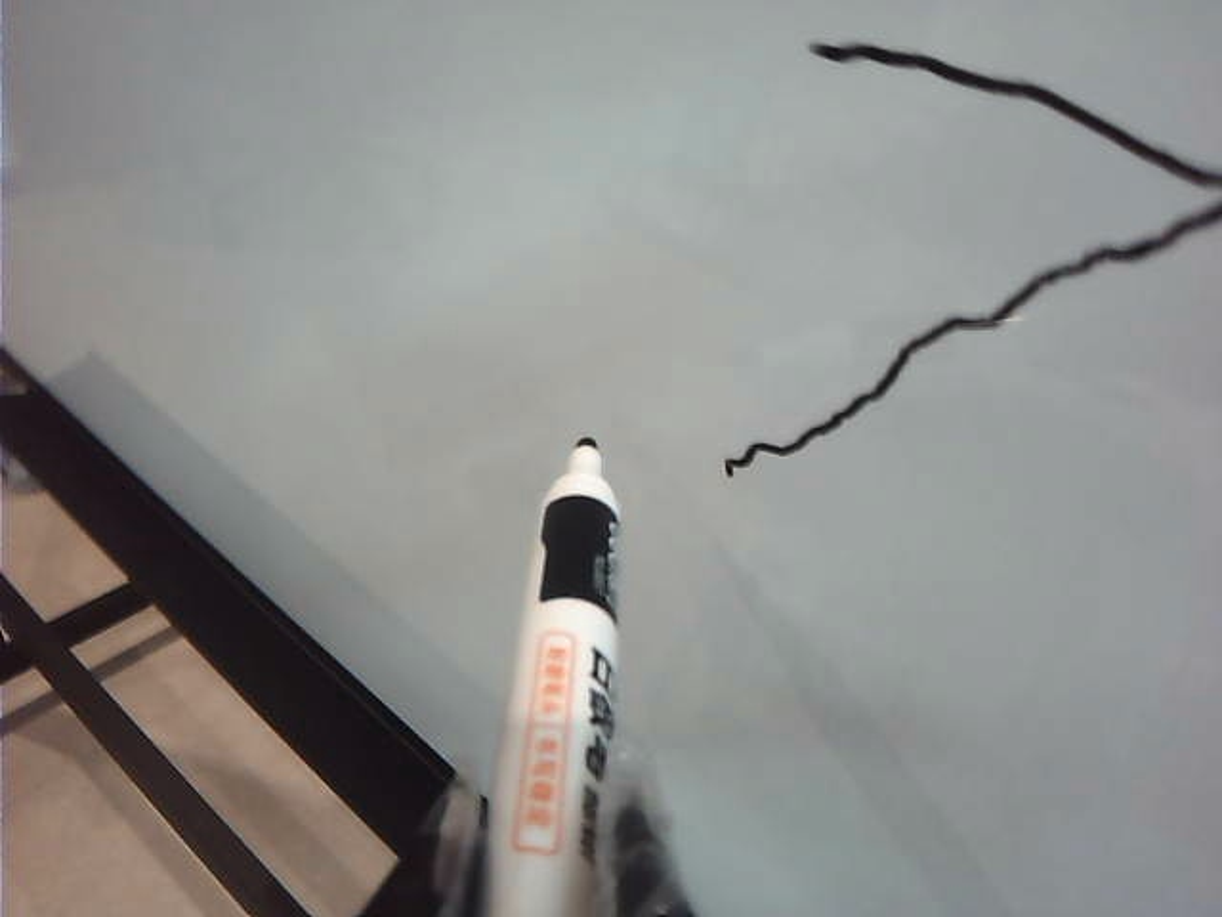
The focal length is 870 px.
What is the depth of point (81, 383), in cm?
46.4
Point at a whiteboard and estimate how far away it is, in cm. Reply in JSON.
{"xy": [346, 256], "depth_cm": 26.9}
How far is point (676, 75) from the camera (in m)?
0.175
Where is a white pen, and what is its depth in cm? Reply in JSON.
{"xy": [558, 734], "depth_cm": 10.1}
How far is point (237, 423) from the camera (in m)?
0.360
